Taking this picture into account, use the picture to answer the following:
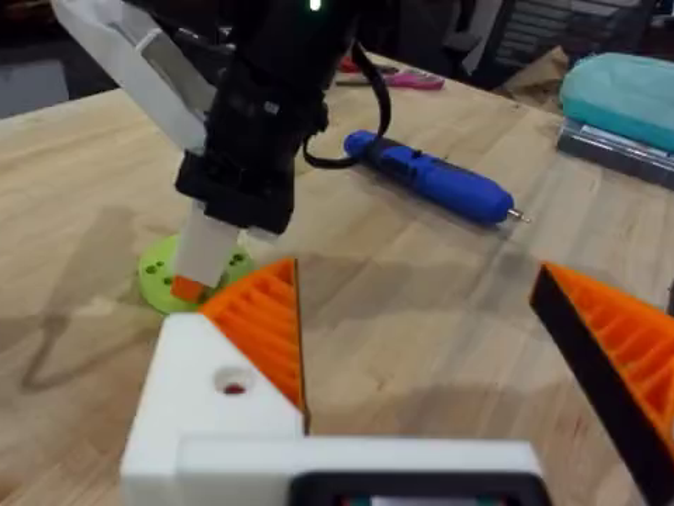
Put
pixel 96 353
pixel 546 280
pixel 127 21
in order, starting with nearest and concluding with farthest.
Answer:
1. pixel 546 280
2. pixel 127 21
3. pixel 96 353

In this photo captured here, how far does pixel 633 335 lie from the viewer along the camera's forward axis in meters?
0.137

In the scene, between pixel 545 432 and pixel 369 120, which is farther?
pixel 369 120

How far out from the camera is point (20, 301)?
36.1cm

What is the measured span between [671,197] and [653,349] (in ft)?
2.221

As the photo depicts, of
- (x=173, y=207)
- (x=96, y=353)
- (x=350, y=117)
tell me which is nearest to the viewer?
(x=96, y=353)

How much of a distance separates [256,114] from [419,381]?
22.0cm

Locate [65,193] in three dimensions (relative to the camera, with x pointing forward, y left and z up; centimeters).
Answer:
(47.7, 26.2, 5.8)

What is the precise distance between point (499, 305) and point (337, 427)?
0.202 m

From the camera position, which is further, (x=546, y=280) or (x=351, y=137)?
(x=351, y=137)

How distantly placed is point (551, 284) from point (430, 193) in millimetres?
409

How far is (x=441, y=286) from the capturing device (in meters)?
0.465

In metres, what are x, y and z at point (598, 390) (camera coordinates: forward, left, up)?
(0.139, -0.068, -0.036)

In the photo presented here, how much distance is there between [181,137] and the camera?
0.897ft

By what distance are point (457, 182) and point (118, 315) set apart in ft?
1.184

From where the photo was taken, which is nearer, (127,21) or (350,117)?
(127,21)

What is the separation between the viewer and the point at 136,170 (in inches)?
20.82

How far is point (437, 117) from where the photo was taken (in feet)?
2.610

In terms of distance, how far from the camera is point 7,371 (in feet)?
1.027

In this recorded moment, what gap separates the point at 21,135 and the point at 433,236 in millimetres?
462

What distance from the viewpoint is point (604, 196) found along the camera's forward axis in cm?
67.0

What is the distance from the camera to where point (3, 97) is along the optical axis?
1.351 meters

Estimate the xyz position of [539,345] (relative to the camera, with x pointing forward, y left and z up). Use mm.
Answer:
(426, -163, -75)
